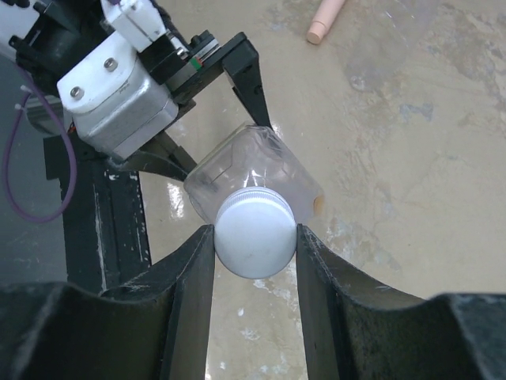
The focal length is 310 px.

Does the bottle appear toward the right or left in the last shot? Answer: right
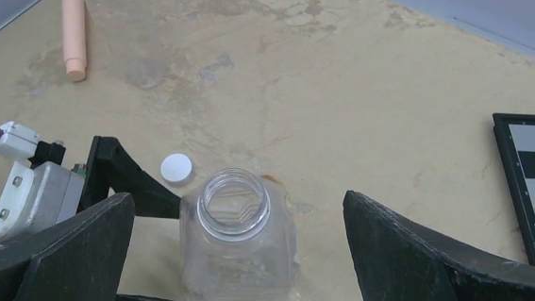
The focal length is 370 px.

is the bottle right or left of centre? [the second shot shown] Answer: left
